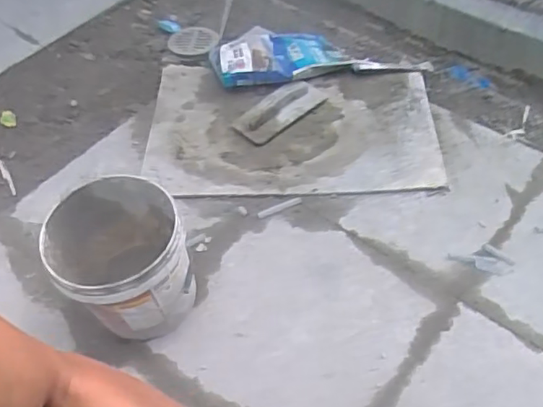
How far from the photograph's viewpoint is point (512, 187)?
1480mm

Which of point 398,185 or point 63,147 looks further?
point 63,147

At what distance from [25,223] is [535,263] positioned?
137.4 centimetres

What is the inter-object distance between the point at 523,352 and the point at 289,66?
103.3 centimetres

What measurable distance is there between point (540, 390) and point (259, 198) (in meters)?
0.818

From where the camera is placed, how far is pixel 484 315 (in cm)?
129.3

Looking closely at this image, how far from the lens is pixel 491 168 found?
4.974 ft

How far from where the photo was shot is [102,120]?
73.14 inches

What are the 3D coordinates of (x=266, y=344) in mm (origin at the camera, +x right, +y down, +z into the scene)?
(-13, 337, 1317)

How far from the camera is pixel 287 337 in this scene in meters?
1.318

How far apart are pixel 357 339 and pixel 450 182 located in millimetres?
512

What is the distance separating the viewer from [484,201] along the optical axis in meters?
1.451

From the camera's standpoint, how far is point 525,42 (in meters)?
1.819

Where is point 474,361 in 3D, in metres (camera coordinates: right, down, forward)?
(0.457, 0.356, 1.247)

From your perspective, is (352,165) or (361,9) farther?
(361,9)

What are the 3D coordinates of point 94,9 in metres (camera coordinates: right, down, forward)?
(-0.711, -0.781, 2.215)

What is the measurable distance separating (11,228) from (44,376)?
1.411 meters

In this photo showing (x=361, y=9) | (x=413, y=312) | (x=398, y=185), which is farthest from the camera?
(x=361, y=9)

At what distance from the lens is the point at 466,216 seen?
4.711ft

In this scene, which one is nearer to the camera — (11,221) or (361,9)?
(11,221)

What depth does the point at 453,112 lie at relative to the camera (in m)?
1.628

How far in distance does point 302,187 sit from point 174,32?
0.882 metres

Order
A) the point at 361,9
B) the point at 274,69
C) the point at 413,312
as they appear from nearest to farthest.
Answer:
the point at 413,312
the point at 274,69
the point at 361,9
